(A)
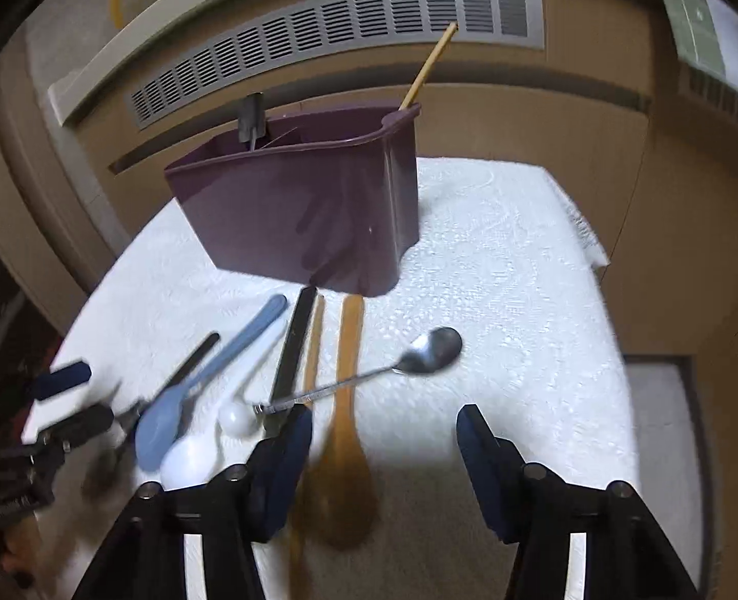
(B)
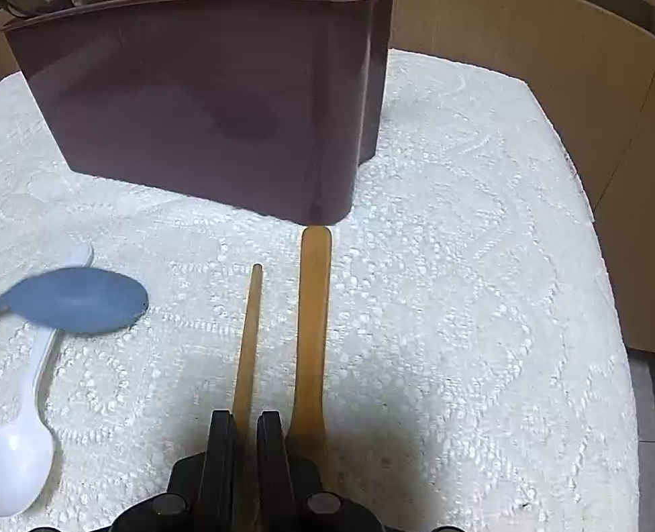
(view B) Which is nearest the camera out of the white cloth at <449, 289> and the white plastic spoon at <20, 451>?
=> The white plastic spoon is closer.
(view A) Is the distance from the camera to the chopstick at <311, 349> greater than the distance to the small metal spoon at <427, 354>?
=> Yes
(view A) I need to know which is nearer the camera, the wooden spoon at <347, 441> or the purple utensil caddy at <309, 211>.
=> The wooden spoon is closer to the camera.
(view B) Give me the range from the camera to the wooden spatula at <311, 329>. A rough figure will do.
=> Roughly 15 cm.
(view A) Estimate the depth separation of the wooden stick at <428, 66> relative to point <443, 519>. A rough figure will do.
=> By about 4 cm.
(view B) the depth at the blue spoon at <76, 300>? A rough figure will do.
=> 14 cm, roughly.
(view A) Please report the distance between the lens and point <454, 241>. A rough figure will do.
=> Roughly 23 cm.
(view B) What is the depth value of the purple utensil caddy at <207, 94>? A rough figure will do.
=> I'd say 14 cm.
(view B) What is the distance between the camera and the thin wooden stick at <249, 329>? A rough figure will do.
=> Maybe 15 cm.
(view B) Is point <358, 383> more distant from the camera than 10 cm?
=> Yes
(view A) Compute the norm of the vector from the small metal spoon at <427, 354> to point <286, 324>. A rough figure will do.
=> ~10 cm
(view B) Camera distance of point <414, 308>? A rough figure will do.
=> About 16 cm from the camera.
